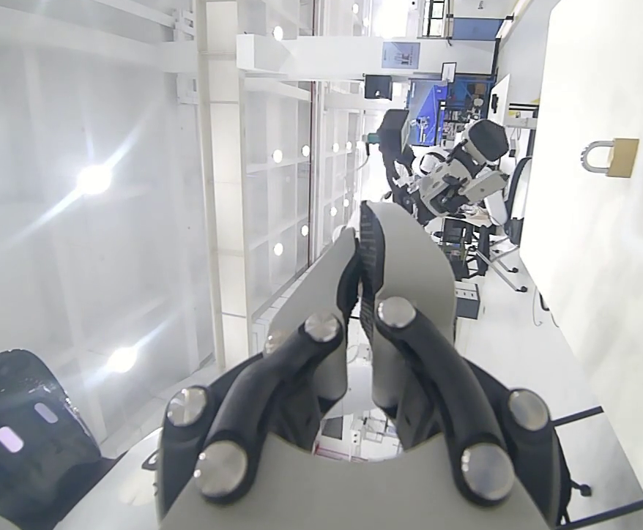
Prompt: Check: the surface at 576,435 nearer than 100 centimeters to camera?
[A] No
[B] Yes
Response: A

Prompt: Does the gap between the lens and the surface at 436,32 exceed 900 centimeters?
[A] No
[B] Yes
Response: A

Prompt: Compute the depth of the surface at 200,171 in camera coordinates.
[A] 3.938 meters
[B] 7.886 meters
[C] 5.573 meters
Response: A

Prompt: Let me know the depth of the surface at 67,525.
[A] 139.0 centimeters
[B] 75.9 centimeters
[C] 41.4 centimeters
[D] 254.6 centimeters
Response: C

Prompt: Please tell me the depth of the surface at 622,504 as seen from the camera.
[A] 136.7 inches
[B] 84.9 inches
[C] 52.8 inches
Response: C

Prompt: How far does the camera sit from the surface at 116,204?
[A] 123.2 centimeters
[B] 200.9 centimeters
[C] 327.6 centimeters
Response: C

